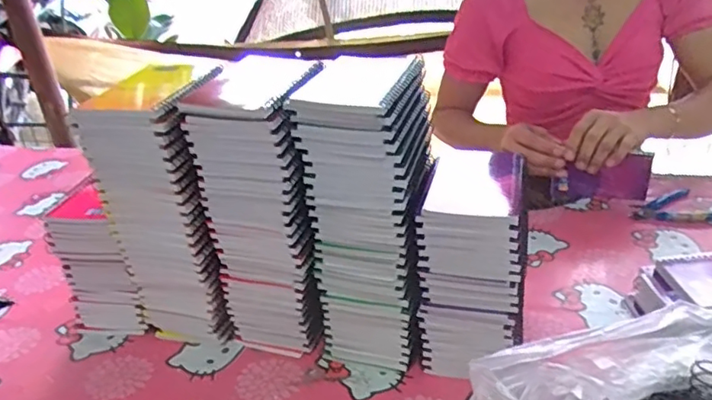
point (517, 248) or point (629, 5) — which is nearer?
point (517, 248)

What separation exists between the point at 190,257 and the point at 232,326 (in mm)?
114

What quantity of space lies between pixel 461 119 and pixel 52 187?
0.774 meters

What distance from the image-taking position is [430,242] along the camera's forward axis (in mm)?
516

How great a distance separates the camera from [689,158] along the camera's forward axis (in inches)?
57.23

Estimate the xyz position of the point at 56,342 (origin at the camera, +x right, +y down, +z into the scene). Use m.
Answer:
(-0.345, 0.164, 0.676)

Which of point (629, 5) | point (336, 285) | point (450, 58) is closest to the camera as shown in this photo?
point (336, 285)

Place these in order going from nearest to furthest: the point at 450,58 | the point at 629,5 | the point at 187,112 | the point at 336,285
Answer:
the point at 187,112 < the point at 336,285 < the point at 629,5 < the point at 450,58

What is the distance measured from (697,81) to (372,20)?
84.9 centimetres

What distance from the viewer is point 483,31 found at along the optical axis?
3.300 ft

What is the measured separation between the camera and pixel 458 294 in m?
0.537

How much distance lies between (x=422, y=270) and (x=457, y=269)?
32 mm

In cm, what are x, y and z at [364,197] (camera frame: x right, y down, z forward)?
(0.8, -0.2, 50.8)

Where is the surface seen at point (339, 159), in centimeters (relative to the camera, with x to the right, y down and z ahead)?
(-1.4, -3.5, 50.0)

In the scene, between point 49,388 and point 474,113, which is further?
point 474,113

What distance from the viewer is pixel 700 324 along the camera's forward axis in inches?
17.48

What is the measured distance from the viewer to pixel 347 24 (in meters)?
1.575

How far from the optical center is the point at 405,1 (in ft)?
4.992

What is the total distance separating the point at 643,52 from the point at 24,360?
99.6cm

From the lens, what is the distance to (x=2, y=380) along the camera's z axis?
2.056ft

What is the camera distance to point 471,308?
21.34 inches

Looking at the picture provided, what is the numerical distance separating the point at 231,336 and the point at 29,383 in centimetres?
21.4

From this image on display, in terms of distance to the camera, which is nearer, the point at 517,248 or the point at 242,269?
the point at 517,248
